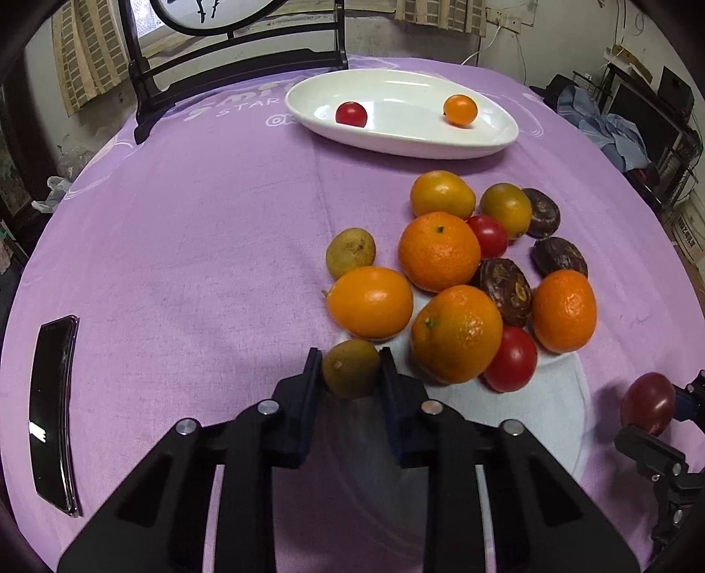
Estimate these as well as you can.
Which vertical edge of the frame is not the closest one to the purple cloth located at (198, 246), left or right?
Right
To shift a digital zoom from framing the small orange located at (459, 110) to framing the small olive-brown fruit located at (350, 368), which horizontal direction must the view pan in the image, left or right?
Left
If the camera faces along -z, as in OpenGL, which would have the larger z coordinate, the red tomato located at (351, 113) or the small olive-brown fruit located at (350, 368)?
The small olive-brown fruit
